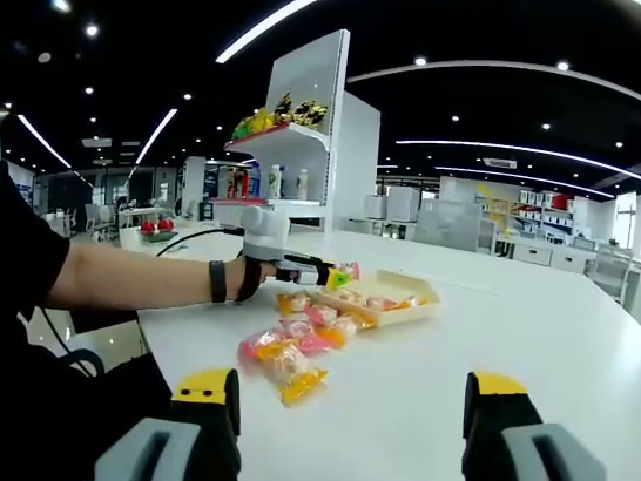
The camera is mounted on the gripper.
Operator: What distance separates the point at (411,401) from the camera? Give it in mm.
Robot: ~181 mm
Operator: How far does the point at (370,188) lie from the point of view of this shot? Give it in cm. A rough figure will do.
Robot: ~366 cm
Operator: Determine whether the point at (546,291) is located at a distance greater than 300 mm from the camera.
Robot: yes
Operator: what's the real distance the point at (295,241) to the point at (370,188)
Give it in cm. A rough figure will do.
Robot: ~288 cm
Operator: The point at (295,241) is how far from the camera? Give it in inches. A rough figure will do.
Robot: ~41 in
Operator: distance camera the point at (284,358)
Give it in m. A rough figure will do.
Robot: ~0.22 m
